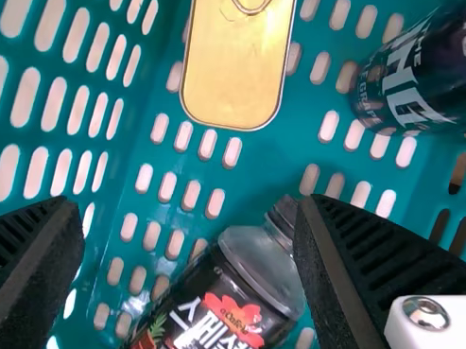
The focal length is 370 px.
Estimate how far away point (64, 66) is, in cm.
17.0
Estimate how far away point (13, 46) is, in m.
0.140
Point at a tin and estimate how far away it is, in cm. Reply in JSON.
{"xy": [240, 42], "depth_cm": 20.0}
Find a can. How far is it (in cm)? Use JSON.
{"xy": [432, 70], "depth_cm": 13.3}
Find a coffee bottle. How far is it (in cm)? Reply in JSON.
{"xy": [210, 325], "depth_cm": 19.4}
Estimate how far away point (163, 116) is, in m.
0.259
